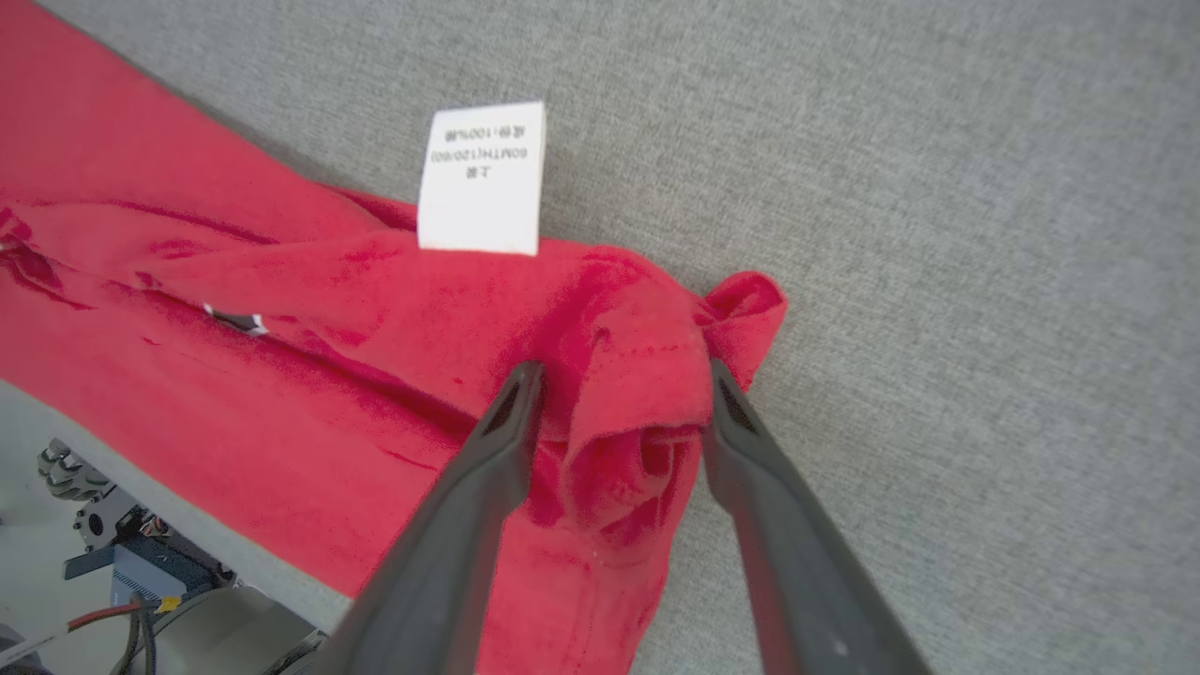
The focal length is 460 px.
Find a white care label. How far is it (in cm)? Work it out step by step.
Position in the image: (482, 179)
Edges: (477, 250), (486, 106)
Size in pixels = √((486 - 477)² + (250 - 106)²) = 144 px
Actual size ≈ 3.2 cm
Distance from the camera = focal length × actual size / size in pixels = 460 × 3.2 / 144 = 10.2 cm
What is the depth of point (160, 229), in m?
0.134
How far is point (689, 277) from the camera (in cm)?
12.3
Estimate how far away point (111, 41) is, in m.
0.160
